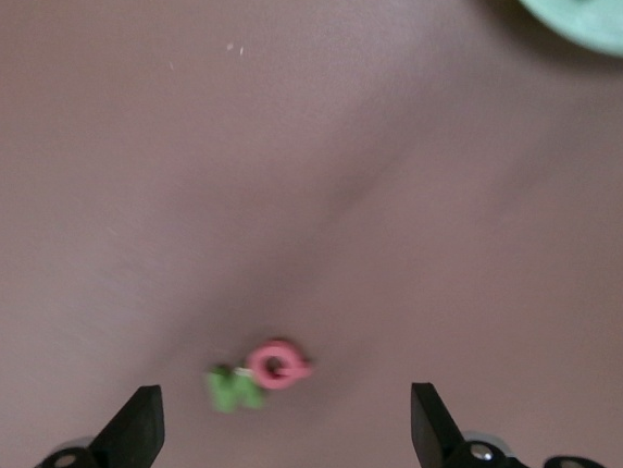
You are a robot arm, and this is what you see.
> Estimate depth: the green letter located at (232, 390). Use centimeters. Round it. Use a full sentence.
The distance between the lens and the green letter located at (232, 390) is 28cm.
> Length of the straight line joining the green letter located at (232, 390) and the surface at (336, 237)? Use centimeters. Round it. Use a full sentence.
A straight line from the green letter located at (232, 390) to the surface at (336, 237) would be 13cm long.
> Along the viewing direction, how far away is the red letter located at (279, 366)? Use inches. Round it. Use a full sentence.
The depth of the red letter located at (279, 366) is 11in.
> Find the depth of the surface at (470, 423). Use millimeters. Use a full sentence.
The surface at (470, 423) has a depth from the camera of 298mm.
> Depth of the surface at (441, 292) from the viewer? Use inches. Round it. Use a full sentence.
In camera coordinates, the surface at (441, 292) has a depth of 11in.
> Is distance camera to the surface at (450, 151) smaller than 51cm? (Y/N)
Y
